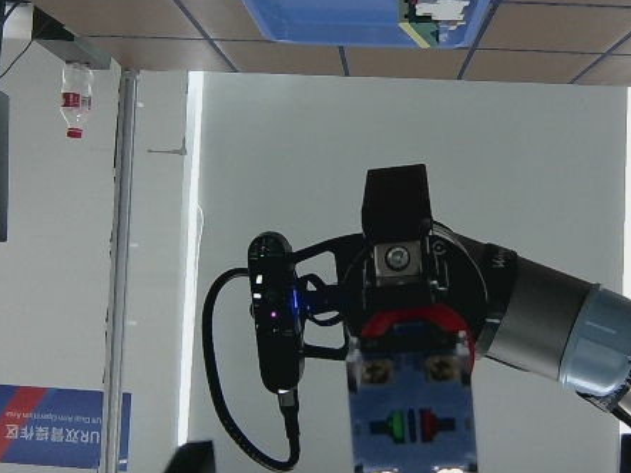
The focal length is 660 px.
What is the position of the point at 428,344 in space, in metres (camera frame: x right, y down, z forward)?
(0.039, 0.038, 0.230)

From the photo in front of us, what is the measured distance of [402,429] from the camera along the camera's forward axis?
0.23 meters

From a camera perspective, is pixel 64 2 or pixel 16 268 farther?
pixel 16 268

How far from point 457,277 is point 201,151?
2169 millimetres

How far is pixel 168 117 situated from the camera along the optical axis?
245.7cm

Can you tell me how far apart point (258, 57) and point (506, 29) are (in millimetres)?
487

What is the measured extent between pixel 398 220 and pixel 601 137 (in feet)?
7.33

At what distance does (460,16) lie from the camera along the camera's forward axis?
0.89 m

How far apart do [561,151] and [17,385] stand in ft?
7.12

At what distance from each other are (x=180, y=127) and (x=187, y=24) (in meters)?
1.37

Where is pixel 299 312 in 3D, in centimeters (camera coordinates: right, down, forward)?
(-0.9, 4.4, 38.6)

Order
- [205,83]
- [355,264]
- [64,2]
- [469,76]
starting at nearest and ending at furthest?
[355,264], [64,2], [469,76], [205,83]

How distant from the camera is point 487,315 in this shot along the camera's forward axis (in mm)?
427

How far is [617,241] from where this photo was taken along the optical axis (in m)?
2.27

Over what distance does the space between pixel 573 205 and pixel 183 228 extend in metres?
1.41

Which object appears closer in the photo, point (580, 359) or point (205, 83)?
point (580, 359)

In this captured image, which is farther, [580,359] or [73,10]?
[73,10]

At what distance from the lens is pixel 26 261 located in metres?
2.55

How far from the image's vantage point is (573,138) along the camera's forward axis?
227.8 cm

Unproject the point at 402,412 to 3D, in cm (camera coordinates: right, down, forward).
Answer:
(3.0, 6.2, 23.3)

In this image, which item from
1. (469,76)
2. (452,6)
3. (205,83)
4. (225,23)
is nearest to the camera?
(452,6)

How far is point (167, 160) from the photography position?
246.4 centimetres

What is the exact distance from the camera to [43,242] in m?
2.54
